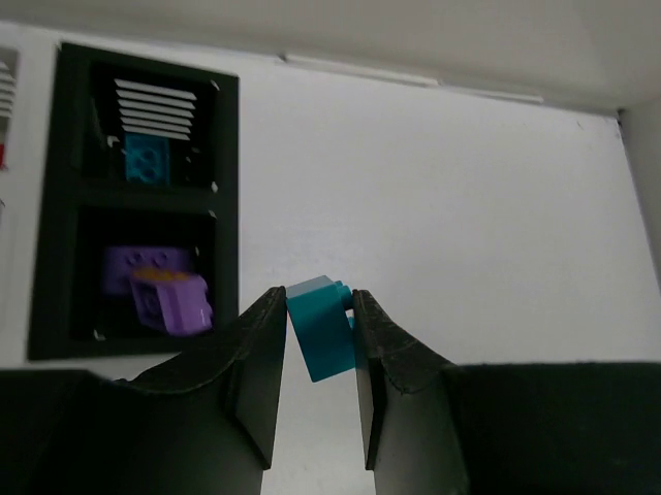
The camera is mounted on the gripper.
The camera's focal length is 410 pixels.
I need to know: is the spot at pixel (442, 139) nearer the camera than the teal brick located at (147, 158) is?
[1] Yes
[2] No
2
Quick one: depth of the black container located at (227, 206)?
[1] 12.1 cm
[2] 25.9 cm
2
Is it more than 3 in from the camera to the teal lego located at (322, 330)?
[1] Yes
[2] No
1
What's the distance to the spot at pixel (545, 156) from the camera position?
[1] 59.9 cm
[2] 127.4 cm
1
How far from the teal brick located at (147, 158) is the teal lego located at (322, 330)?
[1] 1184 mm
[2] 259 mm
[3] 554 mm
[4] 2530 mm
2
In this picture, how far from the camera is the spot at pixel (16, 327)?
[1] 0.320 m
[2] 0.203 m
2
